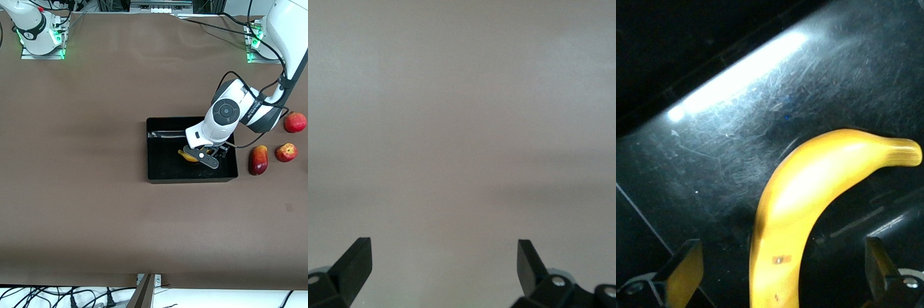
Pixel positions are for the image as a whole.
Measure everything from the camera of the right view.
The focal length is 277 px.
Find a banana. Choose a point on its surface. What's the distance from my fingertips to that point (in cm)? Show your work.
Where the fingertips would meet: pixel (785, 244), depth ~ 16.4 cm
Banana: pixel (808, 194), depth ~ 16.1 cm
Ahead = object depth - fingertip depth = 16.1 - 16.4 = -0.3 cm
Right of the fingertips ~ 1.3 cm
Down from the fingertips ~ -3.1 cm
Straight-line distance = sqrt(ahead**2 + right**2 + down**2) = sqrt((-0.3)**2 + 1.3**2 + (-3.1)**2) = 3.4 cm
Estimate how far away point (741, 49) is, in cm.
18.1
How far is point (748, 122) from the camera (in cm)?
19.0
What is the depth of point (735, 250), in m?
0.21
